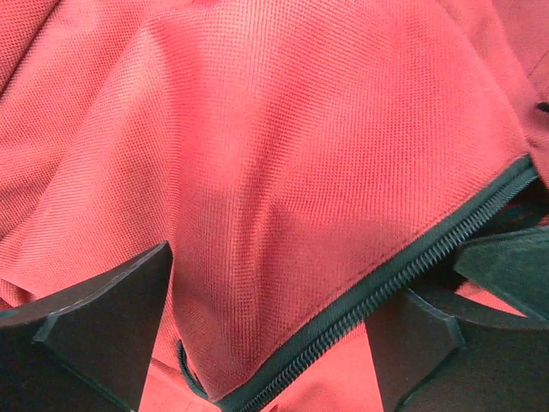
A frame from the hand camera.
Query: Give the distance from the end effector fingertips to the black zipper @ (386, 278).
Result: 66mm.
